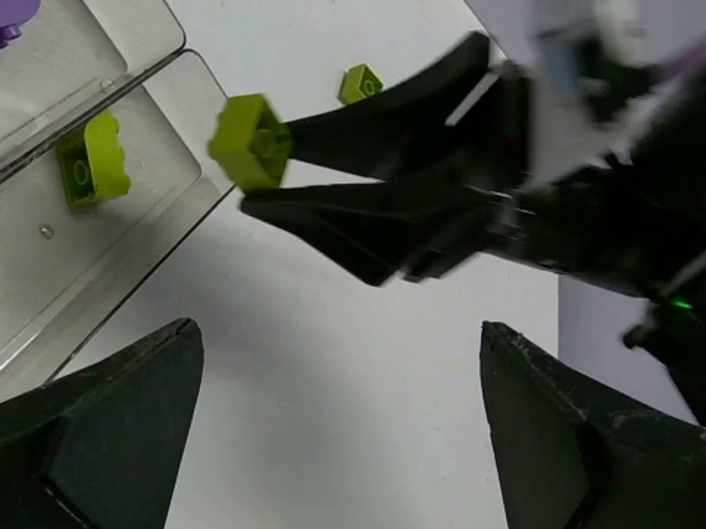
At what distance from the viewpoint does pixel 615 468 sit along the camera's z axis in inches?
2.72

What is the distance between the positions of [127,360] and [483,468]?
0.643 meters

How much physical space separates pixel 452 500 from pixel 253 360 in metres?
0.324

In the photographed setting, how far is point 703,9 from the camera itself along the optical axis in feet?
2.366

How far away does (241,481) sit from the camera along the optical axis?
406mm

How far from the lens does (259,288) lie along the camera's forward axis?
0.434 metres

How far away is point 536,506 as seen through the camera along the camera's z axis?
0.328 feet

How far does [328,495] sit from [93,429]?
0.417 metres

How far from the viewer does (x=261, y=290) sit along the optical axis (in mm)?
435

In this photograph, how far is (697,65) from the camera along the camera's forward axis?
22.3cm

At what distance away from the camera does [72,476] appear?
0.276ft

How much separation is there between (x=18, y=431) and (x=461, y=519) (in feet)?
2.077

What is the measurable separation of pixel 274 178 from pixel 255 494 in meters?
0.255

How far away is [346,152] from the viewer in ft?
0.926

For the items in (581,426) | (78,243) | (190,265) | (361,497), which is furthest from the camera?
(361,497)

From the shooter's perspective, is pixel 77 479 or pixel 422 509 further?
pixel 422 509

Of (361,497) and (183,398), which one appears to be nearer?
(183,398)

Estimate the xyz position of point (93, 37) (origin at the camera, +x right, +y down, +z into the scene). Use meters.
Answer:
(-0.157, -0.137, 0.349)

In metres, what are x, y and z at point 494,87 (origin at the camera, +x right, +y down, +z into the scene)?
(0.058, -0.072, 0.234)

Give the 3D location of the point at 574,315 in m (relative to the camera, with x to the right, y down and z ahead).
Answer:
(0.369, 0.085, 0.956)

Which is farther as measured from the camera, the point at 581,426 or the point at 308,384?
the point at 308,384

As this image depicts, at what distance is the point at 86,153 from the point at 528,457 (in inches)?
11.61

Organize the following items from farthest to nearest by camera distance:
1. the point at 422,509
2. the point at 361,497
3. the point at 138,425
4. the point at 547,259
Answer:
the point at 422,509 → the point at 361,497 → the point at 547,259 → the point at 138,425
